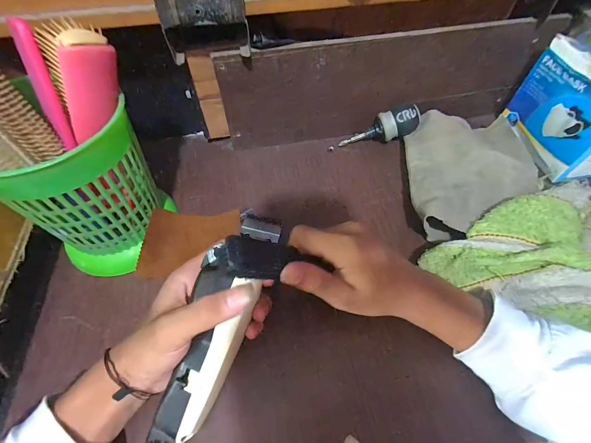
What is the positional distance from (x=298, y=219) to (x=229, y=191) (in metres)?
0.097

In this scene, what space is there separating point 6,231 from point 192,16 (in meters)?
0.243

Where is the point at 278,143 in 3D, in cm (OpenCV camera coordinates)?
(-2.4, -11.0, 41.4)

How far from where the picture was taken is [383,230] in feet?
1.099

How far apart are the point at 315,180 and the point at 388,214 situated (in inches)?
3.95

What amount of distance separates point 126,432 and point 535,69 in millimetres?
579

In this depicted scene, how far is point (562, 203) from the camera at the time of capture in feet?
0.950

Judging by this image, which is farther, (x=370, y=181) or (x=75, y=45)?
(x=370, y=181)

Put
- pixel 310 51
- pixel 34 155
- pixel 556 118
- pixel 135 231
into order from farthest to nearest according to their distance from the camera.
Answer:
pixel 556 118 → pixel 310 51 → pixel 135 231 → pixel 34 155

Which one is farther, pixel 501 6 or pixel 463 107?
pixel 463 107

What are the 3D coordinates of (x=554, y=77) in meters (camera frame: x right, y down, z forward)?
(0.308, -0.172, 0.348)

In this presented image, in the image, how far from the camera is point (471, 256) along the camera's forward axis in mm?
281

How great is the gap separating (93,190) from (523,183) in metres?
0.423

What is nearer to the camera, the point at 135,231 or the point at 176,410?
the point at 176,410

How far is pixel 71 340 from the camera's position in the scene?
26.3 cm

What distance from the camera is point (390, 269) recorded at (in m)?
0.226

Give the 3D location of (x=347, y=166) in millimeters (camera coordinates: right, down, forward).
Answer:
(71, -75, 396)

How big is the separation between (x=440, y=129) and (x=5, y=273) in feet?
1.582

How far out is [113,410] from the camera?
20.0 centimetres

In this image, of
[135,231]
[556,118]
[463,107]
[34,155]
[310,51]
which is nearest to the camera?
[34,155]

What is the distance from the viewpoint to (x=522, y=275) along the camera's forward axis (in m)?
0.271

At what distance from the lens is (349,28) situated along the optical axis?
34.9 centimetres

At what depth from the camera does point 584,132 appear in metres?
0.323
